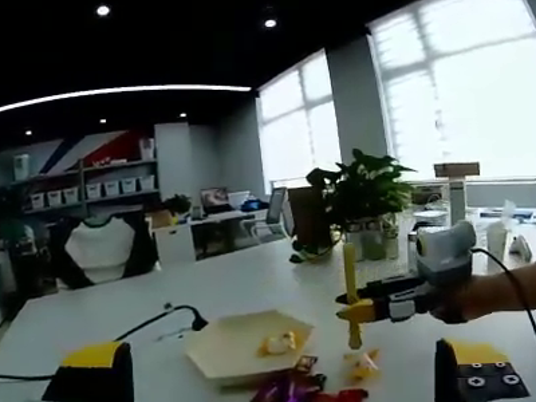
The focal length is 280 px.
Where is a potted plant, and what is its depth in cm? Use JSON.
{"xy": [365, 193], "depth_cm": 89.5}
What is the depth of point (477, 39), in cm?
152.5
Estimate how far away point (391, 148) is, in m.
2.491
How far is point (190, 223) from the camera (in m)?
2.803
